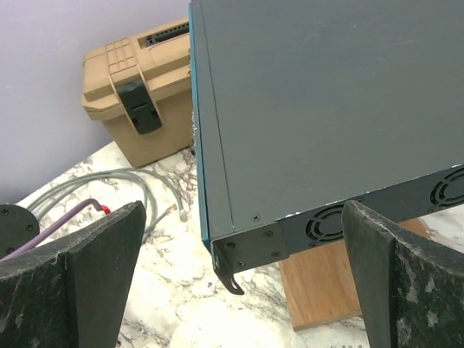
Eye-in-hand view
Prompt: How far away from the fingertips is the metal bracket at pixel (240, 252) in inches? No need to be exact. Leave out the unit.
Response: 3

